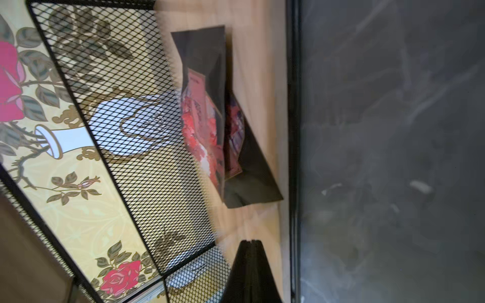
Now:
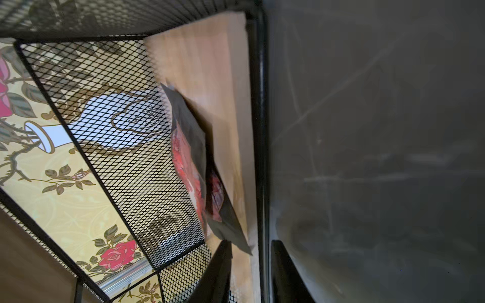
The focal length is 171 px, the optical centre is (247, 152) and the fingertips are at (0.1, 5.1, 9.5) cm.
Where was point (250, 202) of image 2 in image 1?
[280, 117]
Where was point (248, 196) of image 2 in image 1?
[278, 107]
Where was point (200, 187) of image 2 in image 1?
[216, 129]
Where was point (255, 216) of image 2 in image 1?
[286, 137]
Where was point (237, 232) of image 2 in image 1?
[262, 176]
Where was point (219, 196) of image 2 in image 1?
[238, 136]
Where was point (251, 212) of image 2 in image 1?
[280, 131]
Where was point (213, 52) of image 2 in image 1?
out of view
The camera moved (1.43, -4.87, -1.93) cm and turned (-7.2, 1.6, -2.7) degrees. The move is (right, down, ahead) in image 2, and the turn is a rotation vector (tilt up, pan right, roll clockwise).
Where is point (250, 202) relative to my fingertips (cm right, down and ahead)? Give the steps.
Match in image 1: (280, 117)
Lens distortion: small
Corrected for the turn = (280, 117) rotated by (7.2, -1.6, 2.7) degrees = (278, 96)
Parallax in y = 96 - 202 = -106 px
Pixels from centre = 96 - 152 = -56 px
Depth = (focal length × move down - pixels from centre × move ahead) / parallax = (171 × (-4.87) - (-56) × (-1.93)) / (-106) = (-832.77 - 108.08) / (-106) = -940.85 / (-106) = 8.9 cm
Right of the camera ≈ 0.2 cm
Down from the camera ≈ 2.4 cm
From the fingertips = (right, down, depth) - fingertips = (0.2, 2.4, 8.9) - (0.1, 5.1, 9.5) = (0.1, -2.7, -0.6) cm
Is that point where the fingertips would close? no
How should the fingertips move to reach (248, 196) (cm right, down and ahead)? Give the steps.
Match in image 1: (278, 107)
Lens distortion: small
Corrected for the turn = (278, 107) rotated by (7.2, -1.6, 2.7) degrees = (277, 85)
Parallax in y = 85 - 196 = -111 px
Pixels from centre = 85 - 152 = -67 px
Depth = (focal length × move down - pixels from centre × move ahead) / parallax = (171 × (-4.87) - (-67) × (-1.93)) / (-111) = (-832.77 - 129.31) / (-111) = -962.08 / (-111) = 8.7 cm
Right of the camera = (x - centre x) × depth / focal length = (248 - 247) × 8.7 / 171 = 0.1 cm
Down from the camera = (y - centre y) × depth / focal length = (196 - 152) × 8.7 / 171 = 2.2 cm
From the fingertips = (right, down, depth) - fingertips = (0.1, 2.2, 8.7) - (0.1, 5.1, 9.5) = (0.0, -2.9, -0.8) cm
Is that point where the fingertips would close? no
